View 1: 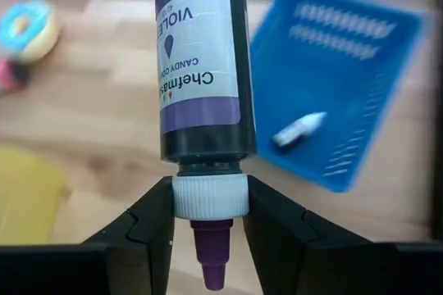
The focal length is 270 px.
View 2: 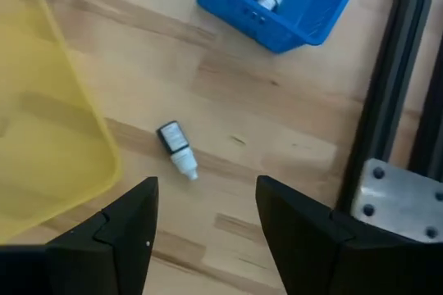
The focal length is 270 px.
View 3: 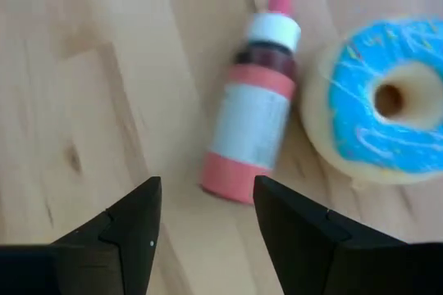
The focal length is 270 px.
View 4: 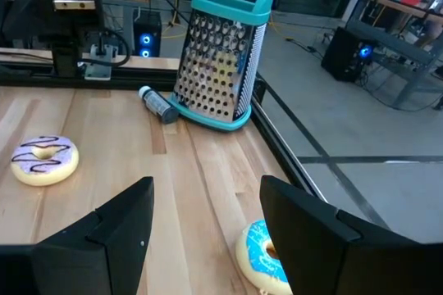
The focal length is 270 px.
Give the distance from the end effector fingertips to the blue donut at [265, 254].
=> It measures 20.9 cm.
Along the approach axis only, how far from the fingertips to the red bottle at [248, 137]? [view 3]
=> 2.5 cm or so.
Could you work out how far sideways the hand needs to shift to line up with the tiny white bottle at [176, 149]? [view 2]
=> Roughly 1.9 cm to the left.
